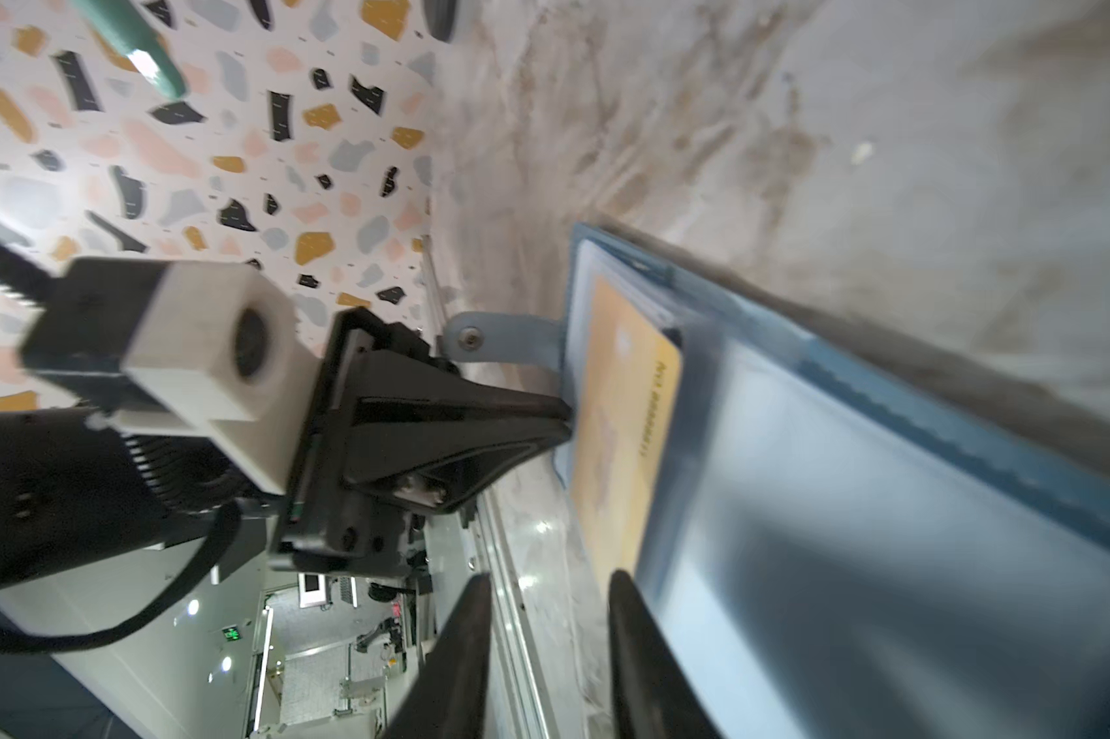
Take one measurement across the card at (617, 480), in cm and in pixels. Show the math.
True size: about 8.2 cm
Edge pixels: (605, 579), (639, 312)
Size in pixels = sqrt((639 - 605)^2 + (579 - 312)^2) = 269 px
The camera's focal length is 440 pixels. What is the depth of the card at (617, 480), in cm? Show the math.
Depth = focal length * true size / size in pixels = 440 * 8.2 / 269 = 13.4 cm
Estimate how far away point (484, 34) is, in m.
0.282
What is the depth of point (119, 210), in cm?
53.5
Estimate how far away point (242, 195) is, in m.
0.565
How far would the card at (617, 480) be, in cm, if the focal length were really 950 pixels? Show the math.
Depth = focal length * true size / size in pixels = 950 * 8.2 / 269 = 29.0 cm
